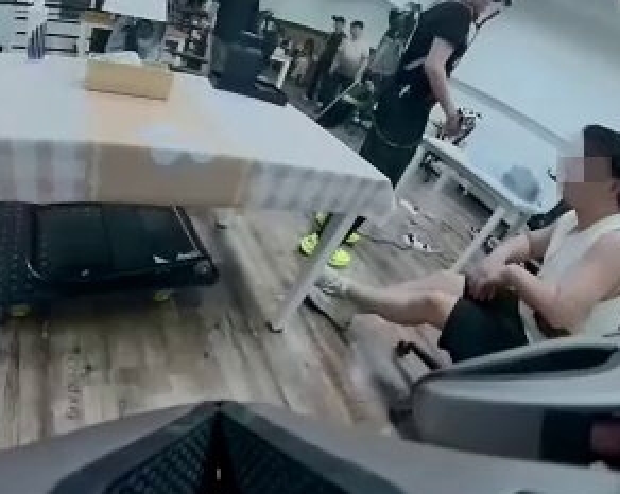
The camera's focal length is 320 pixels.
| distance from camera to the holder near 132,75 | 69 cm |
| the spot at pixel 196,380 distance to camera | 99 cm |
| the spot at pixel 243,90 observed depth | 115 cm |
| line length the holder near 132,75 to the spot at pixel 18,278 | 72 cm |
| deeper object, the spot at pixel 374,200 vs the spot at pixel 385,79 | the spot at pixel 385,79 |
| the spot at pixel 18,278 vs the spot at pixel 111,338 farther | the spot at pixel 111,338 |
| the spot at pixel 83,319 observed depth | 92 cm |
